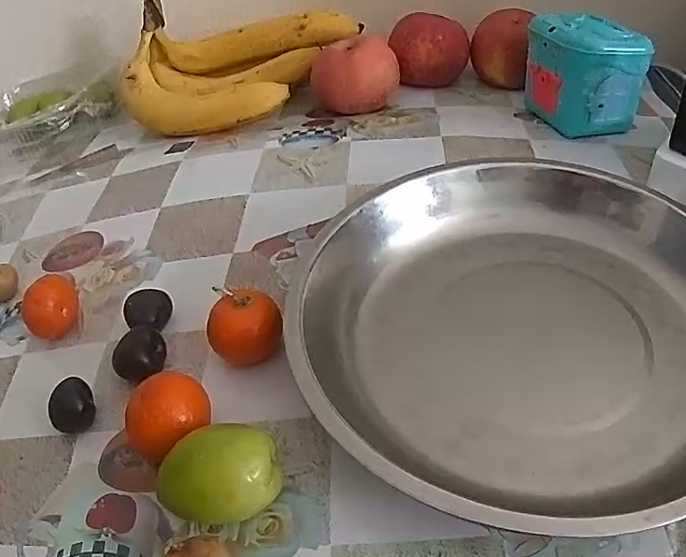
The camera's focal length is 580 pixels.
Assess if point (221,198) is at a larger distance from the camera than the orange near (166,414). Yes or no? yes
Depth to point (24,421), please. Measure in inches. I'd estimate 10.9 inches.
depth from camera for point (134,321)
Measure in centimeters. Around 29.8 centimeters.
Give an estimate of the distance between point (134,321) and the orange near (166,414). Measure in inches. About 3.5 inches, straight-line.
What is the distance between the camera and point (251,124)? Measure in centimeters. Maybe 49.3 centimeters.
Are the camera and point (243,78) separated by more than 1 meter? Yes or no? no
